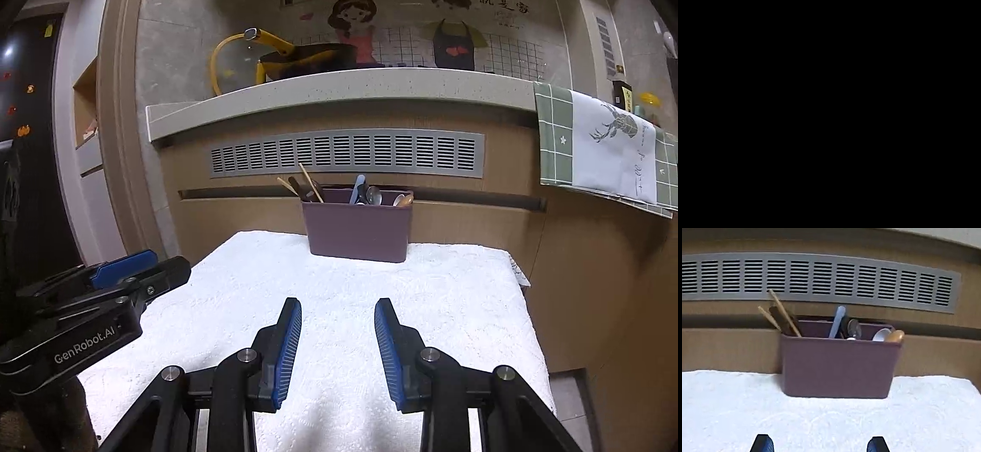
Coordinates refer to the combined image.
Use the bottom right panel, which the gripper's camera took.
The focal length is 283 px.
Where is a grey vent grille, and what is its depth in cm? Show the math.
Pixel: (797, 281)
Endpoints: (796, 301), (798, 253)
Size in pixels = √((798 − 796)² + (301 − 253)²) = 48 px
True size ≈ 7.9 cm
Distance from the camera = focal length × true size / size in pixels = 283 × 7.9 / 48 = 46.6 cm
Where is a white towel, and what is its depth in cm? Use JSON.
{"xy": [707, 426], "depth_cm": 36.6}
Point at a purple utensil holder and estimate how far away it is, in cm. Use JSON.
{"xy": [838, 370], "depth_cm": 43.4}
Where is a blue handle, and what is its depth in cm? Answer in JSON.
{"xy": [840, 314], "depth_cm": 46.2}
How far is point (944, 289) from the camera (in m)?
0.468
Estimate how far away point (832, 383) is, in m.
0.445
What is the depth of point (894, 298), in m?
0.470
